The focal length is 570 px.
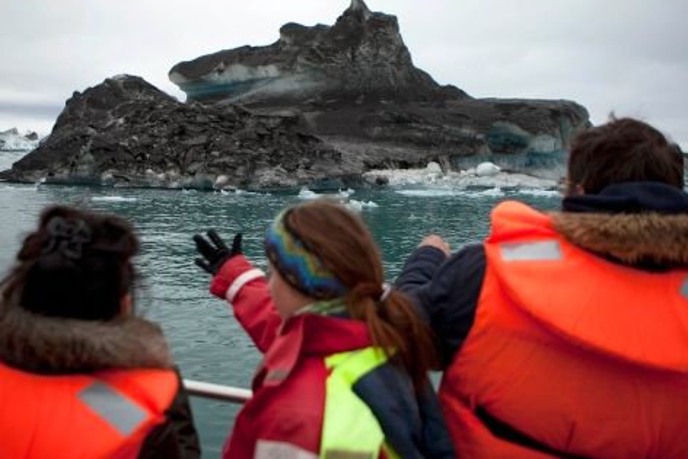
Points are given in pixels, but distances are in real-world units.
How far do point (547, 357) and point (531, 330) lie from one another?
0.22 ft

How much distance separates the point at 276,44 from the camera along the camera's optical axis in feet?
199

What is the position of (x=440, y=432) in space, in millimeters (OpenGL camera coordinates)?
(213, -445, -1278)

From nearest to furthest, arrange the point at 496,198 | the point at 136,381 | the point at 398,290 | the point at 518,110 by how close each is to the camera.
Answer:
1. the point at 136,381
2. the point at 398,290
3. the point at 496,198
4. the point at 518,110

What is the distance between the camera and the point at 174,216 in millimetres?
18637

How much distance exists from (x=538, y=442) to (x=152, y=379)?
2.68 ft

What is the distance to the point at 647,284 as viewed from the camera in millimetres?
1158

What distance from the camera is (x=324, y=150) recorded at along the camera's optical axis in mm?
37084

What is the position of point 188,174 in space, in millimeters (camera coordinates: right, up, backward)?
(-8991, 3218, -33058)

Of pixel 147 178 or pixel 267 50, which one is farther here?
pixel 267 50

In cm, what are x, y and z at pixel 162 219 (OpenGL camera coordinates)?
(-563, 32, -1777)

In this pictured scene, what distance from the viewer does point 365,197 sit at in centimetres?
2910

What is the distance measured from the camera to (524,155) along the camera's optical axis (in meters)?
49.9

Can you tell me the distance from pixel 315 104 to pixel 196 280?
5022cm

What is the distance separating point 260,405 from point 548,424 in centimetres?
60

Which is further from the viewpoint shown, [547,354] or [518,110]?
[518,110]

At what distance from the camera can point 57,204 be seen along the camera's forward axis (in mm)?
1270

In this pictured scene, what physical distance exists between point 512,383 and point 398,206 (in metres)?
23.1

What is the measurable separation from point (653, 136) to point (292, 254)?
89 cm

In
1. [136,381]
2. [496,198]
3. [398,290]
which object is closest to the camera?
[136,381]

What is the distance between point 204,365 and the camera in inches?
231

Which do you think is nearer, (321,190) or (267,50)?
(321,190)

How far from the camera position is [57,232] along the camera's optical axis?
1106 millimetres
